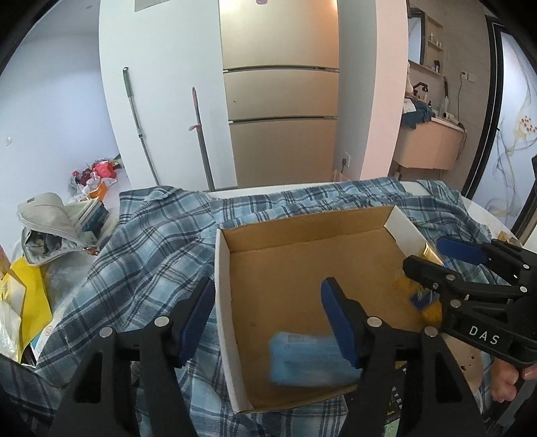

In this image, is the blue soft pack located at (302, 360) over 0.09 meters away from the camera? yep
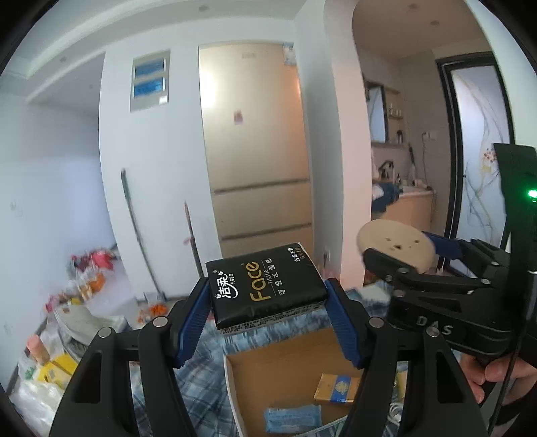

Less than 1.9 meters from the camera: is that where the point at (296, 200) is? yep
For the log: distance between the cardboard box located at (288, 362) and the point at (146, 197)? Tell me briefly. Approximately 1.494 meters.
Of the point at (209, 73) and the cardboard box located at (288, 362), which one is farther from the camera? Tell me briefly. The point at (209, 73) sits farther back.
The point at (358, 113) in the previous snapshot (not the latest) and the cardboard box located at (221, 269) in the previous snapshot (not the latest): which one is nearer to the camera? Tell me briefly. That would be the cardboard box located at (221, 269) in the previous snapshot (not the latest).
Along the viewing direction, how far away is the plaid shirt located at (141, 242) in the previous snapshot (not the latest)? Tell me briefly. 0.234 meters, roughly.
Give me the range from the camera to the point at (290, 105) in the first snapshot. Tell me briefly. Somewhere near 0.814 meters.
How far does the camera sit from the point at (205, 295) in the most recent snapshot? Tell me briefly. I'd estimate 0.100 meters.
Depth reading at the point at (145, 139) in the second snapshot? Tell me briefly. Around 1.236 meters.
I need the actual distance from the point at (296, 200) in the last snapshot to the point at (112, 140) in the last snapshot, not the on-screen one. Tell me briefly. Best guess: 1.469 meters.
